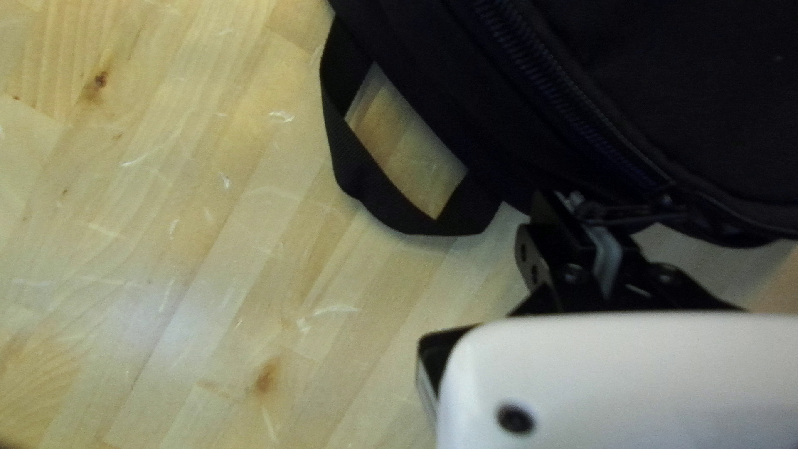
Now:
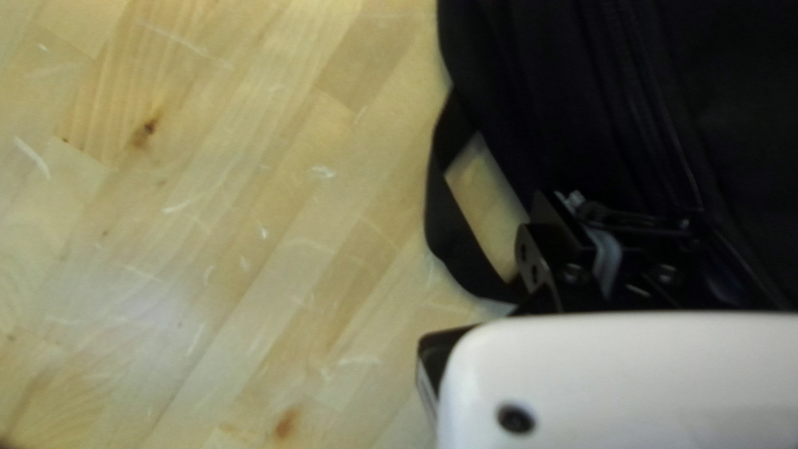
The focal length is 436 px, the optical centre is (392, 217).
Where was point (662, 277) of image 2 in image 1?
on the gripper
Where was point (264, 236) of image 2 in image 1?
[227, 186]
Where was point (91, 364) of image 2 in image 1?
[64, 326]
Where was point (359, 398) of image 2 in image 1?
[338, 347]
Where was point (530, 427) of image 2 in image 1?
on the gripper
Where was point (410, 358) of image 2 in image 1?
[386, 304]
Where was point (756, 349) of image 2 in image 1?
on the gripper
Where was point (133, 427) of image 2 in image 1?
[112, 388]
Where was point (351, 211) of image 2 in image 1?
[313, 156]
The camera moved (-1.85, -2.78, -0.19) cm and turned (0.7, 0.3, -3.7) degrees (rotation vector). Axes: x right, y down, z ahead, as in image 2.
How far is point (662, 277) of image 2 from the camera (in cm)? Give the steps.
Match in image 1: it moves with the camera, so can't triangulate
Depth ≈ 11.2 cm
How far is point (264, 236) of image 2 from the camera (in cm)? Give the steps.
Match in image 1: (227, 186)
Lens distortion: small
Without the rotation = (227, 186) rotated by (-0.7, -0.3, 3.7) degrees = (227, 181)
Shift in y = 181 - 236 = -55 px
Pixels from centre = 181 - 217 = -36 px
Depth = (focal length * move down - pixels from centre * move ahead) / shift = (436 * (-2.78) - (-36) * (-0.19)) / (-55) = (-1212.08 - 6.84) / (-55) = -1218.92 / (-55) = 22.2 cm
